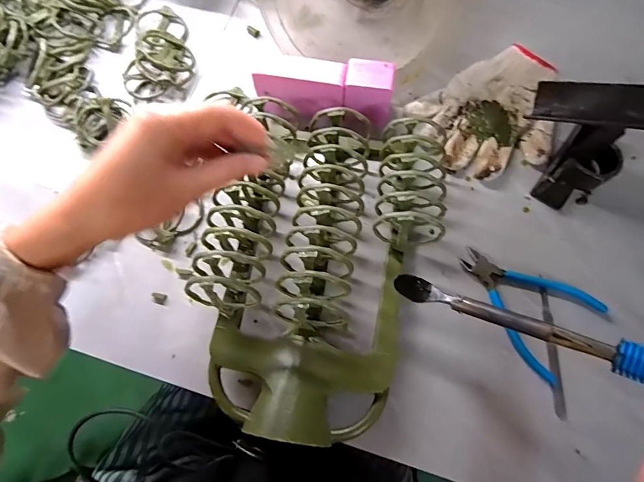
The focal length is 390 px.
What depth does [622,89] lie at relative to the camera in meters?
0.385

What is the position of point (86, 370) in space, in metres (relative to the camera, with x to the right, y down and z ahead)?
(-0.691, 0.379, 1.132)

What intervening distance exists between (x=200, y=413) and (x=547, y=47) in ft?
2.299

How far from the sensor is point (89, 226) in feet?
0.760

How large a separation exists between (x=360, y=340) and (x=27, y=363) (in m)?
0.284

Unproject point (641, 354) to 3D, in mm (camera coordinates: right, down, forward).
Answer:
(222, 79, 268)

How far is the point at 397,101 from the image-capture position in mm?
506

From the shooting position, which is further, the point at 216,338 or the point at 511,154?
the point at 511,154

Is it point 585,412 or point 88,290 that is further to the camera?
point 88,290

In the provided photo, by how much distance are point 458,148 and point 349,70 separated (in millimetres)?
161

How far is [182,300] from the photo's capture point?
429mm

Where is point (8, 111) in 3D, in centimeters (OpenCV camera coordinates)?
(-41.1, -16.9, 50.5)

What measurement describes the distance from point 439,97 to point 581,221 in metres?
0.225

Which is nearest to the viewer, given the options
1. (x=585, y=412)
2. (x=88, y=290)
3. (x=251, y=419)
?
(x=251, y=419)

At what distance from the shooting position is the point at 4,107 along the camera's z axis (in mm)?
509

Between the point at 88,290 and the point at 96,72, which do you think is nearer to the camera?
the point at 88,290

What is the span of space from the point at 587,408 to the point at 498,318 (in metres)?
0.163

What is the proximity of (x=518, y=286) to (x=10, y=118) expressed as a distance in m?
0.659

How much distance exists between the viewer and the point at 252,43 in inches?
21.23

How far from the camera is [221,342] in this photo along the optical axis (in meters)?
0.370

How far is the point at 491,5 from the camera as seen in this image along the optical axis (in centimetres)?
57.6

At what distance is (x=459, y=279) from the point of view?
16.61 inches

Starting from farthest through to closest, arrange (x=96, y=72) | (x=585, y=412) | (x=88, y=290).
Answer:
(x=96, y=72) → (x=88, y=290) → (x=585, y=412)
